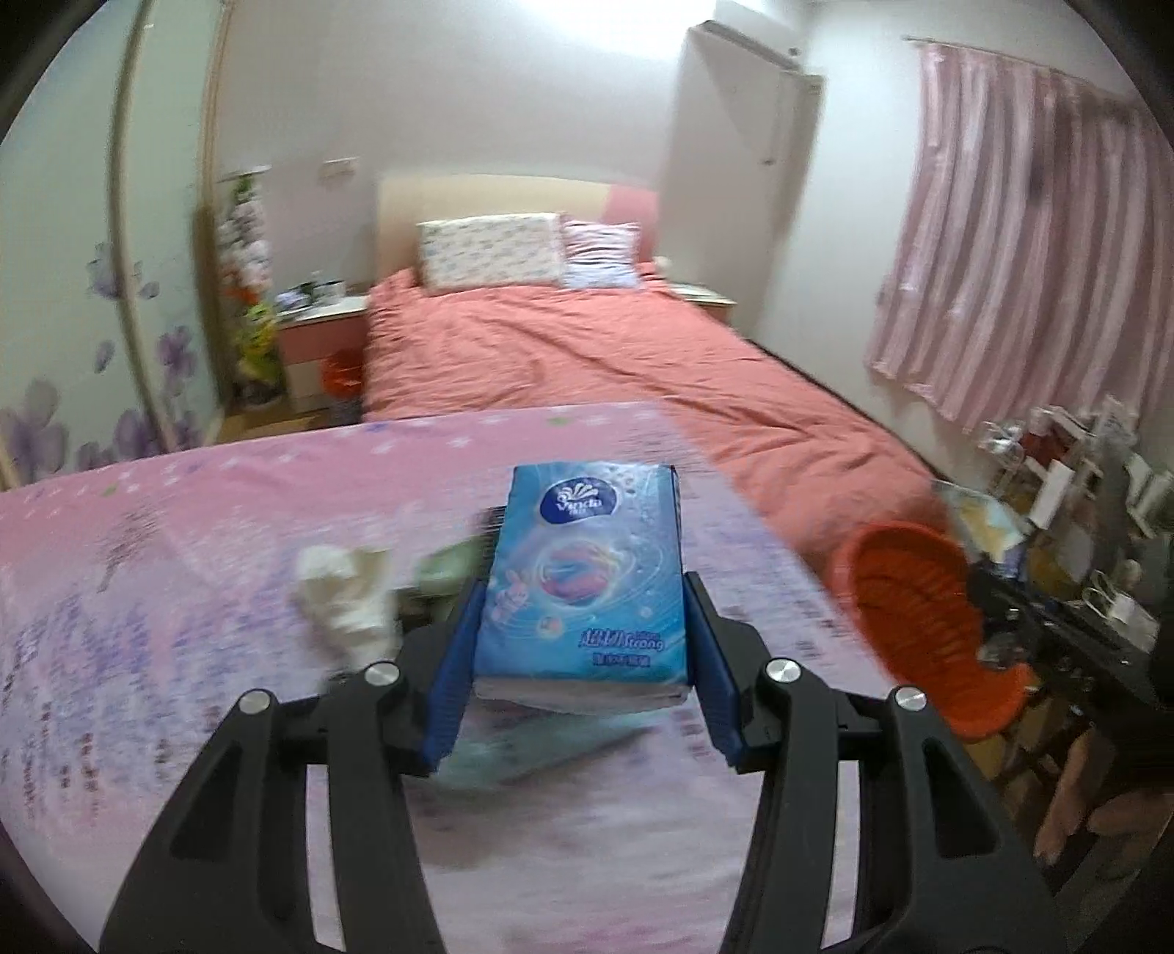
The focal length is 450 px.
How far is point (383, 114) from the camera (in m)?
1.417
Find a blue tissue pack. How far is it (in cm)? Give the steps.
Pixel: (587, 528)
Opposite edges: (487, 588), (682, 588)
Apparent span = 682 - 487 = 195 px
Real span ≈ 4.8 cm
Depth = focal length · real span / apparent span = 450 · 4.8 / 195 = 11.1 cm
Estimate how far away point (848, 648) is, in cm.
29.6
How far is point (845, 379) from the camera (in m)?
2.520
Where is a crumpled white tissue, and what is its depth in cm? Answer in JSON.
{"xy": [343, 593], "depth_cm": 24.5}
